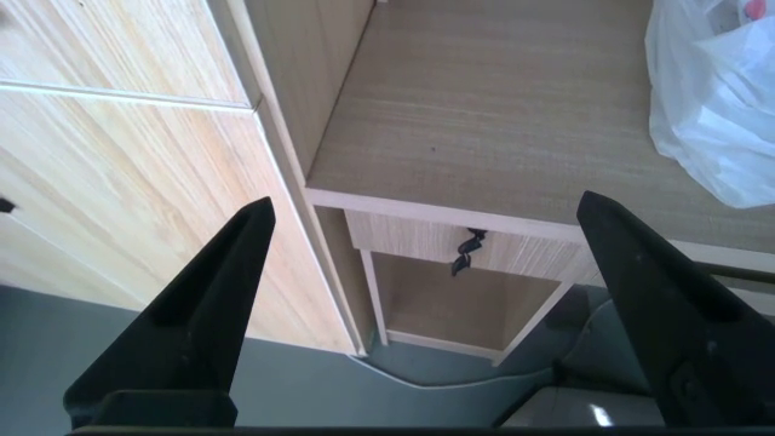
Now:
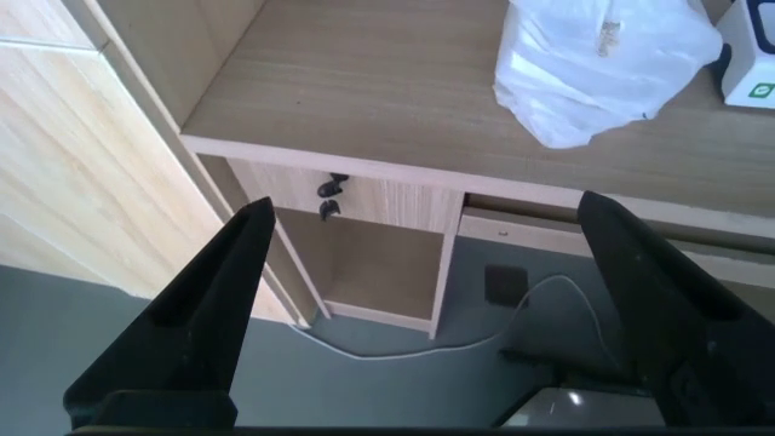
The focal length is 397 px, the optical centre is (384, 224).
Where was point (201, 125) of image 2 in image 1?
[326, 176]
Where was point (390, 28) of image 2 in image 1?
[513, 60]
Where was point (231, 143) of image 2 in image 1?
[365, 198]
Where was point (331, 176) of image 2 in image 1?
[469, 231]
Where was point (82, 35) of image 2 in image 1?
[242, 94]
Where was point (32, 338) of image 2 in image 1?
[74, 368]
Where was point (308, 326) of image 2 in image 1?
[365, 354]
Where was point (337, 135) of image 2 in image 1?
[485, 189]
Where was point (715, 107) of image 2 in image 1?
out of view
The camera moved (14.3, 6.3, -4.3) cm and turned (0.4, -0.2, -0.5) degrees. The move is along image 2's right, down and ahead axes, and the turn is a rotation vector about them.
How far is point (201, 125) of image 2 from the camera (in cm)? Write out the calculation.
Same point in image 1: (326, 176)
Lens distortion: small
With the camera's turn undone = (326, 176) rotated by (-0.4, 0.2, 0.5) degrees = (328, 178)
Parallax in x = 328 - 201 = 127 px
Pixels from centre = 328 - 384 = -56 px
Depth = (focal length · move right - pixels from centre · move ahead) / parallax = (397 · 14.3 - (-56) · (-4.3)) / 127 = (5677.1 - 240.8) / 127 = 5436.3 / 127 = 42.8 cm
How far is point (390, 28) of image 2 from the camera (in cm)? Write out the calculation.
Same point in image 1: (513, 60)
Lens distortion: small
With the camera's turn undone = (513, 60) rotated by (-0.4, 0.2, 0.5) degrees = (516, 64)
Parallax in x = 516 - 390 = 126 px
Pixels from centre = 516 - 384 = 132 px
Depth = (focal length · move right - pixels from centre · move ahead) / parallax = (397 · 14.3 - 132 · (-4.3)) / 126 = (5677.1 - (-567.6)) / 126 = 6244.7 / 126 = 49.6 cm
